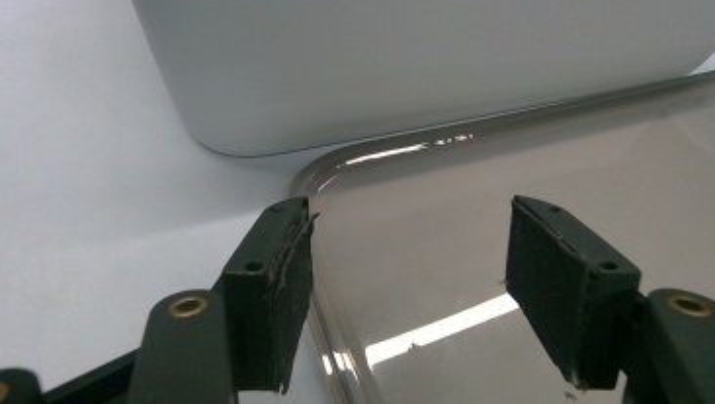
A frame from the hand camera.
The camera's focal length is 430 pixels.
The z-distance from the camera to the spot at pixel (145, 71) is 8.1 inches.
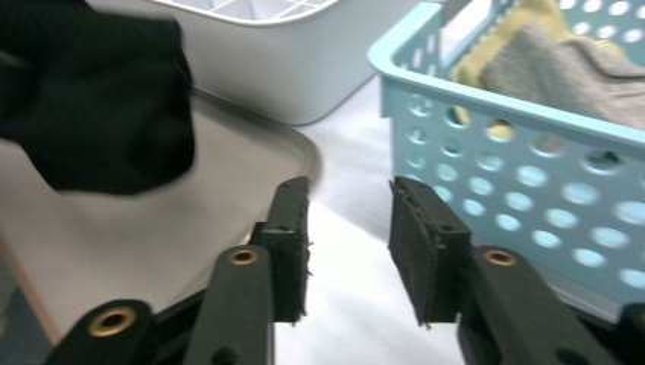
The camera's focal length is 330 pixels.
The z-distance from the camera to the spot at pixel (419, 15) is 5.9 inches.
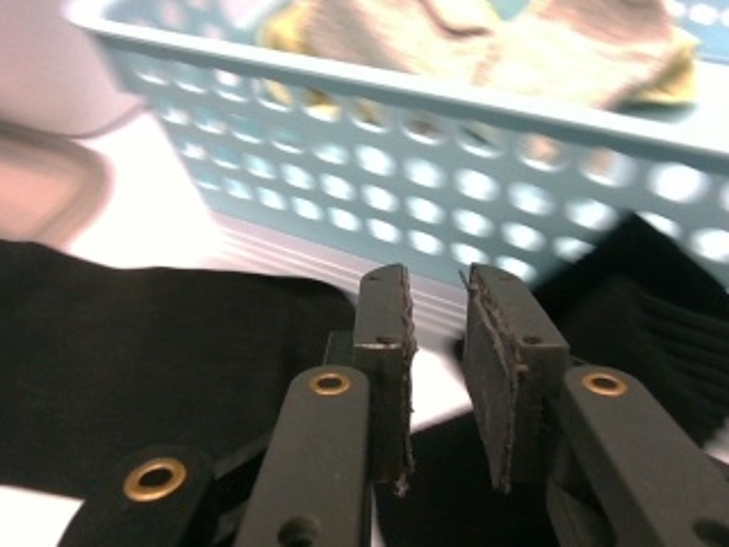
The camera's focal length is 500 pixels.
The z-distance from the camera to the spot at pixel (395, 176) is 5.6 inches.
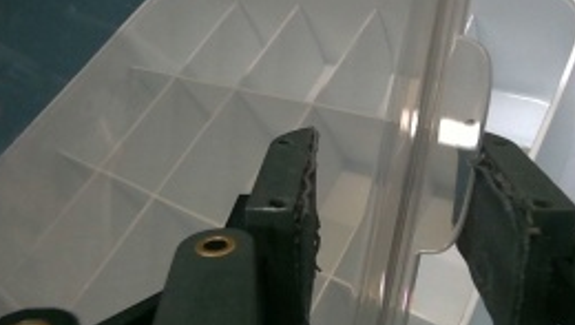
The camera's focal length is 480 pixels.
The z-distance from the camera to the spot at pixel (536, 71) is 9.4 inches.
